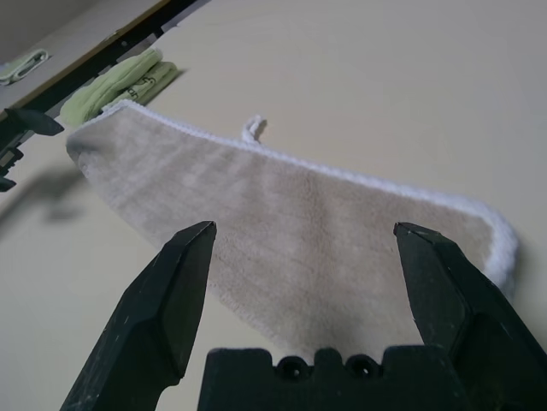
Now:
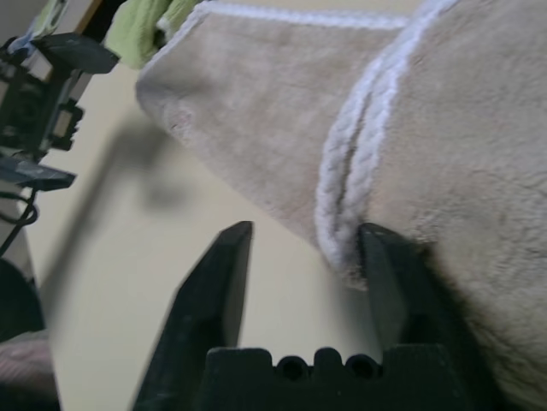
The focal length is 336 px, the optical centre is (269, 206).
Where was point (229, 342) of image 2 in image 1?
on the gripper
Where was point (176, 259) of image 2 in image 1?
[55, 254]
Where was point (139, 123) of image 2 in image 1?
[62, 168]
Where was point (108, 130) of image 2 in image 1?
[37, 169]
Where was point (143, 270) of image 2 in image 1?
[28, 262]
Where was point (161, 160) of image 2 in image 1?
[68, 194]
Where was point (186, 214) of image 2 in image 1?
[72, 228]
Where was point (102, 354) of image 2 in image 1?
out of view
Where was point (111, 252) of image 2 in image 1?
[7, 251]
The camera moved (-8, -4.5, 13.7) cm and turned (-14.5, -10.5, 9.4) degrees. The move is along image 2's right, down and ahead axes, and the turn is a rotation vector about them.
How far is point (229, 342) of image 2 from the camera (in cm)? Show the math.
Match in image 1: it moves with the camera, so can't triangulate
Estimated depth ≈ 8.4 cm
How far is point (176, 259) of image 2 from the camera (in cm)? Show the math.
Match in image 1: (55, 254)
Lens distortion: small
Without the rotation = (55, 254) rotated by (14.5, 10.5, -9.4) degrees = (138, 194)
Shift in y = 194 - 259 = -65 px
Pixels from centre = 194 - 206 = -12 px
Depth = (focal length · move down - pixels from centre · move ahead) / shift = (336 · (-4.5) - (-12) · 13.7) / (-65) = (-1512 - (-164.4)) / (-65) = -1347.6 / (-65) = 20.7 cm
